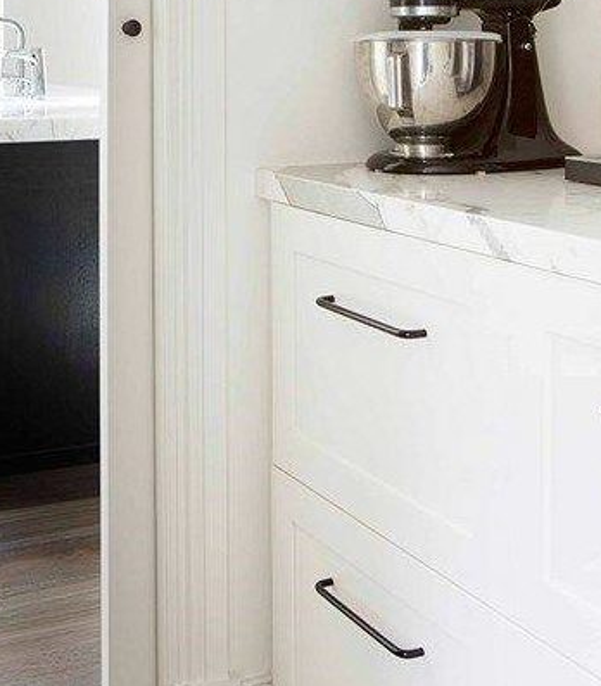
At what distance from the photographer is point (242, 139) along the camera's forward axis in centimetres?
182

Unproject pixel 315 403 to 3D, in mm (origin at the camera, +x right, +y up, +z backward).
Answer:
(20, -82, -1776)

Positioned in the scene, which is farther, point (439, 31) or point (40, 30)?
point (40, 30)

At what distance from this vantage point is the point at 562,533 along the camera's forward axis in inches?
51.3

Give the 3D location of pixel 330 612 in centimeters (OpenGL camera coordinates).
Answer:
(4, -36, -178)

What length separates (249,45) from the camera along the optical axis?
1.80 m

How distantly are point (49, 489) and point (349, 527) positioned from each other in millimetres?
1687

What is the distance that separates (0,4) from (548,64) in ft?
17.6

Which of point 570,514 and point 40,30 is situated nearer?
point 570,514

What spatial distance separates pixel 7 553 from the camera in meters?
2.83

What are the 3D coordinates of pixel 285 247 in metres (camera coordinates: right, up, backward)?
(-0.02, 0.14, -1.81)

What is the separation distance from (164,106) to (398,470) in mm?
603

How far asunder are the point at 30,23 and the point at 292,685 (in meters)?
5.58

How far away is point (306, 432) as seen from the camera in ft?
5.93

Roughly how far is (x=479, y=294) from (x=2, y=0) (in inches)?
235

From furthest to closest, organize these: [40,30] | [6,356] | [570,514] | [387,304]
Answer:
[40,30]
[6,356]
[387,304]
[570,514]

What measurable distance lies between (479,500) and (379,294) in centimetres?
30

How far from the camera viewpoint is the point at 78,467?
3.38 meters

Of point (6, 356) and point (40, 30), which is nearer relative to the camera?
point (6, 356)

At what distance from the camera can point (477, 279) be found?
140cm

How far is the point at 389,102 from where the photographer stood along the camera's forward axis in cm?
175

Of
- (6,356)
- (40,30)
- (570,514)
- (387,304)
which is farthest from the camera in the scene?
(40,30)

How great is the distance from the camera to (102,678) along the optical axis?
1.98 m
